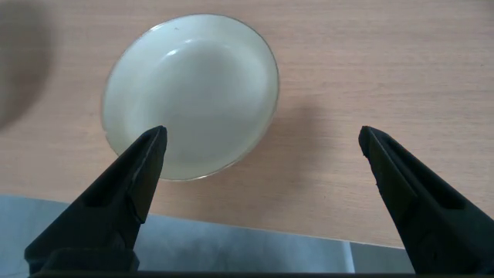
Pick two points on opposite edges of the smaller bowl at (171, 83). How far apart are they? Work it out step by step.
True span: about 12.8 cm
Edges: (121, 57), (263, 133)
Apparent span = sqrt((263 - 121)^2 + (133 - 57)^2) = 161 px
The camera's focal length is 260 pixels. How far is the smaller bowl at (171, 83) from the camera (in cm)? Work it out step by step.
Depth = focal length * true span / apparent span = 260 * 12.8 / 161 = 20.7 cm
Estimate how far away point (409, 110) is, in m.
0.191
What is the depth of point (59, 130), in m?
0.219
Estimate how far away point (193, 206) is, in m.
0.182
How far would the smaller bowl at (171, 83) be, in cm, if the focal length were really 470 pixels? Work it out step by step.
Depth = focal length * true span / apparent span = 470 * 12.8 / 161 = 37.4 cm
